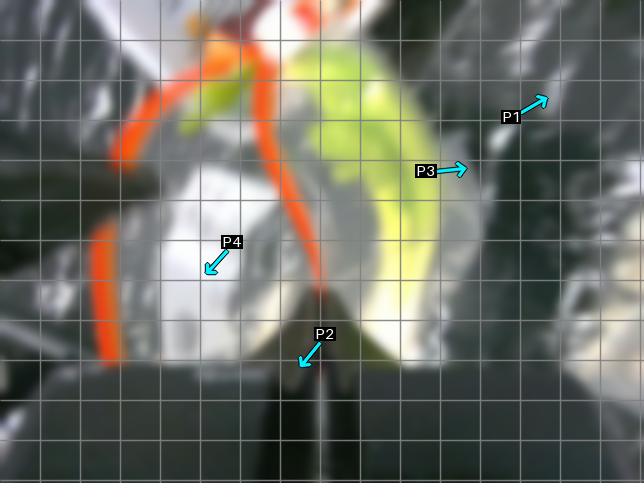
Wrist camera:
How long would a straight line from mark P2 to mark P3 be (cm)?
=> 36.8
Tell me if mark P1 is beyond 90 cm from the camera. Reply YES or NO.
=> NO.
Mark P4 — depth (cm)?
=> 46.7
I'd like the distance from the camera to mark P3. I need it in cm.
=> 40.0
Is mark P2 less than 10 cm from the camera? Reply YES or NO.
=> YES.
